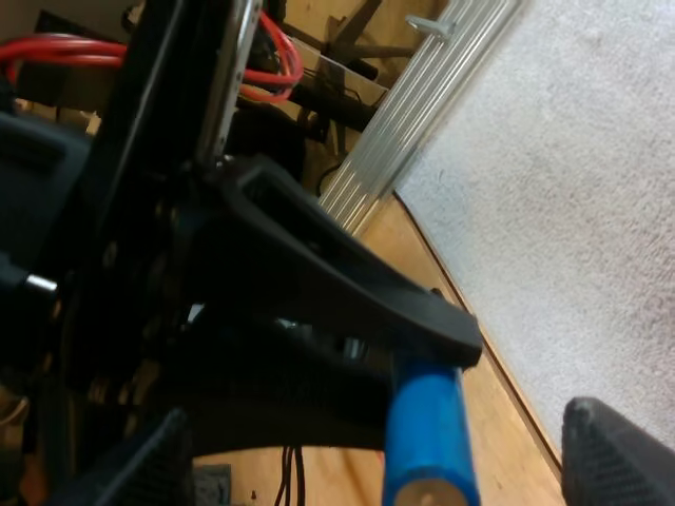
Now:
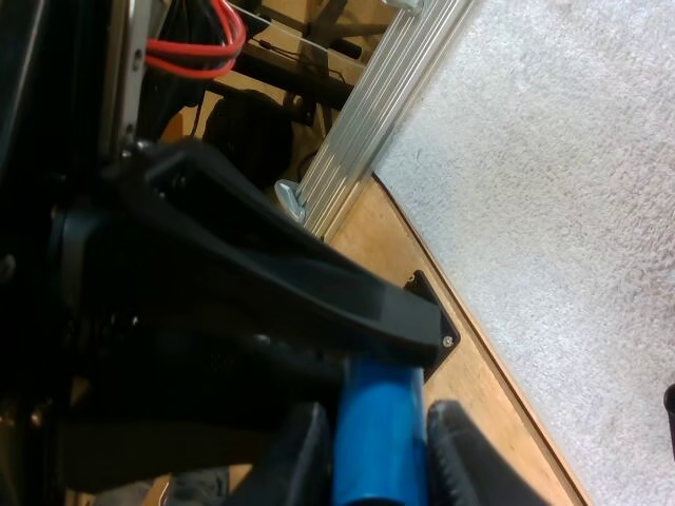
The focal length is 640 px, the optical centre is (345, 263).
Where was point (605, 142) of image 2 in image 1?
[629, 173]
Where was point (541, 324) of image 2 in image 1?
[558, 347]
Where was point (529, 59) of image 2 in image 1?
[557, 89]
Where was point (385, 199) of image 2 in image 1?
[405, 217]
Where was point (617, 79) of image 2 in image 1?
[643, 113]
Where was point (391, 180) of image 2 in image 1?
[412, 199]
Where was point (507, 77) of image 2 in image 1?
[534, 105]
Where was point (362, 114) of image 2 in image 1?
[386, 133]
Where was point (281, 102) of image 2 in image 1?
[295, 118]
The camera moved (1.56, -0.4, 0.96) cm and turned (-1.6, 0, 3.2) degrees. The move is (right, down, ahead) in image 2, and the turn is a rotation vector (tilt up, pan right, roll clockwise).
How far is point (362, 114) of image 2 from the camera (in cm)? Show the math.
Same point in image 1: (386, 133)
Lens distortion: small
Without the rotation = (386, 133) rotated by (1.6, 0, -3.2) degrees = (378, 112)
Shift in x = 378 - 362 = 16 px
Pixels from centre = 378 - 345 = 33 px
Depth = (focal length × move right - pixels from centre × move ahead) / shift = (640 × 1.56 - 33 × 0.96) / 16 = (998.4 - 31.68) / 16 = 966.72 / 16 = 60.4 cm
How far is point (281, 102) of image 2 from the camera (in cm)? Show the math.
Same point in image 1: (295, 118)
Lens distortion: small
Without the rotation = (295, 118) rotated by (1.6, 0, -3.2) degrees = (286, 102)
Shift in x = 286 - 281 = 5 px, too small to triangulate
Depth by eye ≈ 214.3 cm
